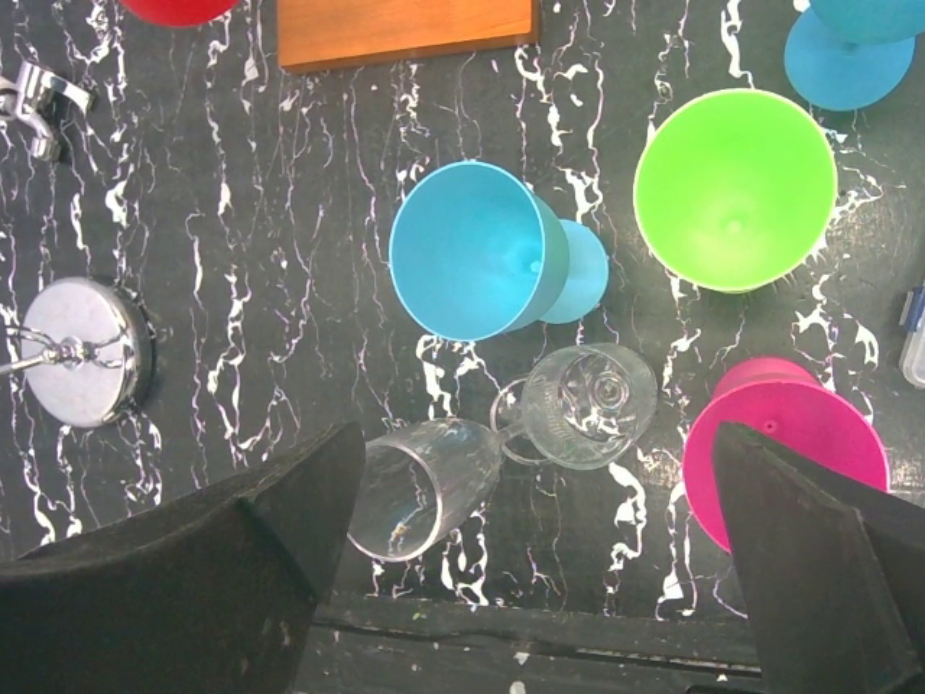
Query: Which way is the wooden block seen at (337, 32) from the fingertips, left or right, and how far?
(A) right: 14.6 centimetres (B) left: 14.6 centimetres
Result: (B)
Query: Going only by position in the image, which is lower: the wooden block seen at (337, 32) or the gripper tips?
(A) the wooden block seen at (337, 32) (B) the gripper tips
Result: (B)
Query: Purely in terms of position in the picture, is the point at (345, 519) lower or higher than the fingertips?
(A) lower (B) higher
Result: (A)
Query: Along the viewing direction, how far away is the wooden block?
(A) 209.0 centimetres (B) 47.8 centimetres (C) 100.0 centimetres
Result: (B)
